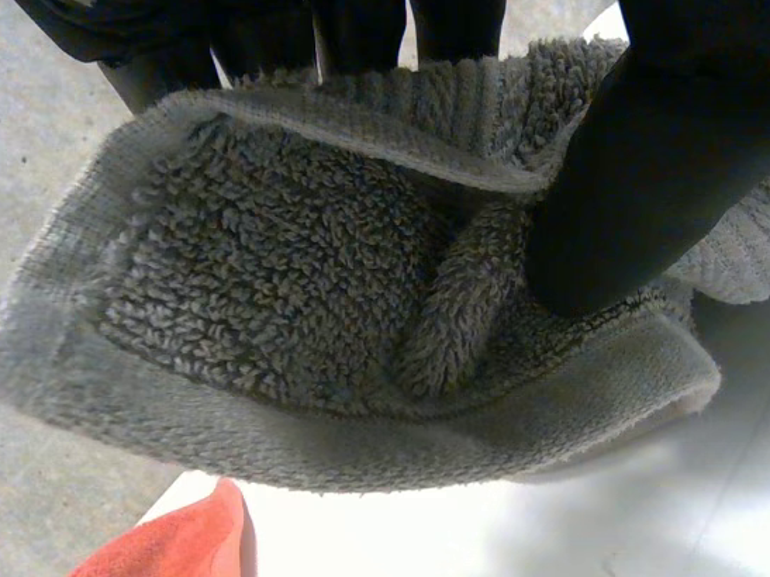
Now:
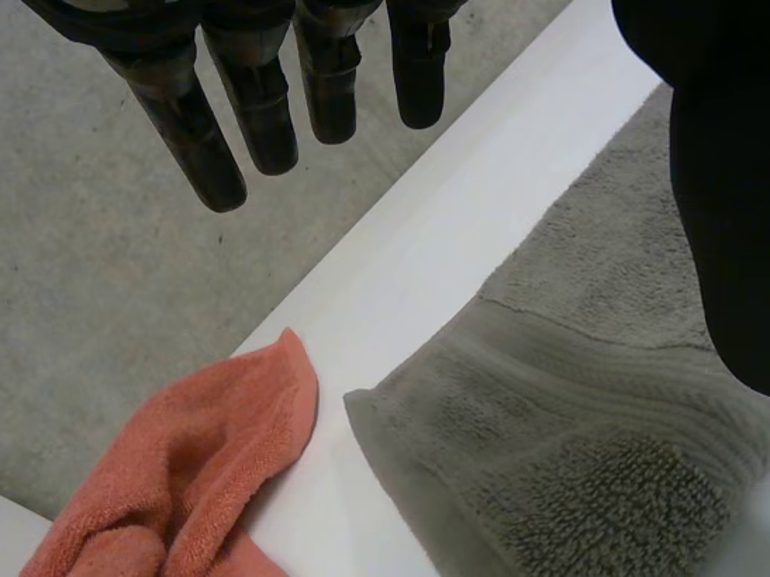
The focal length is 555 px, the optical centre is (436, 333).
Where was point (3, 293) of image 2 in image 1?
out of view
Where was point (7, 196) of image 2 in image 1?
out of view
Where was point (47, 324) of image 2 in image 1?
out of view
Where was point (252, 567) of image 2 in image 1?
out of view
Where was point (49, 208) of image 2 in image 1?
out of view
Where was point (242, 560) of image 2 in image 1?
out of view
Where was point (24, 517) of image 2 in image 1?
out of view
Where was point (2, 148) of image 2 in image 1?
out of view
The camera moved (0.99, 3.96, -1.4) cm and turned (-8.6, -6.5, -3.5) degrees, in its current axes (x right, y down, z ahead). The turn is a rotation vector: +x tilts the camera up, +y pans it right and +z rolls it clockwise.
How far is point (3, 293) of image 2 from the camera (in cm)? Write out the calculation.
Same point in image 1: out of view, so can't triangulate
Depth ≈ 55.8 cm
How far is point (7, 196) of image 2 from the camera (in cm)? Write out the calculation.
Same point in image 1: out of view, so can't triangulate
Depth ≈ 54.3 cm
